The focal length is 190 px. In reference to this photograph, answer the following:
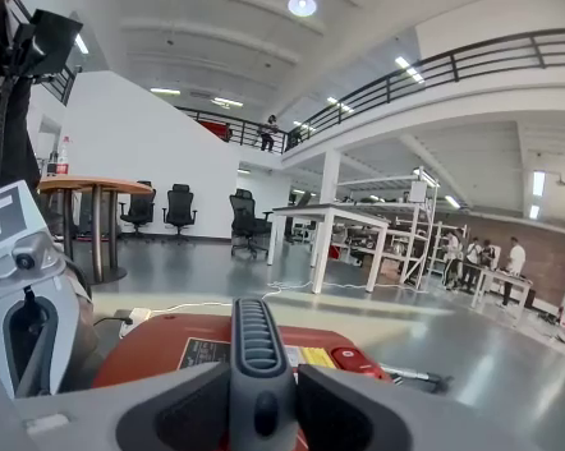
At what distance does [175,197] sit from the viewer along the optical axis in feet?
11.209

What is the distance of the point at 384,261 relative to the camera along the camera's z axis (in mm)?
2968

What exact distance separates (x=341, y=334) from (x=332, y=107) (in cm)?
542.1

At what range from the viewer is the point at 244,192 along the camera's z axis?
3.387 metres

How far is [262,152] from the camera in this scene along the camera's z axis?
5.825 metres

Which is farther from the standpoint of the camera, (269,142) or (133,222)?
(269,142)

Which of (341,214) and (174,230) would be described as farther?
(174,230)

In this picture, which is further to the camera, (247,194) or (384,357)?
(247,194)

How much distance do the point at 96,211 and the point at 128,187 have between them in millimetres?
279

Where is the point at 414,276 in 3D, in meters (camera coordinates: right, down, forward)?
(2.129, 0.727, 2.717)

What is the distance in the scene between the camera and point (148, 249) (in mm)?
2397

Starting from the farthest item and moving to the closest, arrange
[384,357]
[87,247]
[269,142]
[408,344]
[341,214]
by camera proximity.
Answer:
[269,142] > [87,247] > [341,214] > [408,344] > [384,357]

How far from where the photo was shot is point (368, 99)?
12.016ft

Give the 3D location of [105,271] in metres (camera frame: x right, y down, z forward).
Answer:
(-1.487, 0.321, 1.210)

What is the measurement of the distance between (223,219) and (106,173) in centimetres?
252.1

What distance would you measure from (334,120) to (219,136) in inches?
122.78

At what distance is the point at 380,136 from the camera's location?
10.140 feet

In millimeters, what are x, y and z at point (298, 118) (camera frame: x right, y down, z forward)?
(700, -4455, 7781)

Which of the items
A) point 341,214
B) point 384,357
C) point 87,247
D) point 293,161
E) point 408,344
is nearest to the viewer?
point 384,357

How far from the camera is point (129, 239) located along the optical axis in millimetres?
3077

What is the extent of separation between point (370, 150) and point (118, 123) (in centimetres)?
518.4

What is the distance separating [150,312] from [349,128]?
4.107 metres

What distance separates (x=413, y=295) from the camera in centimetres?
188.5
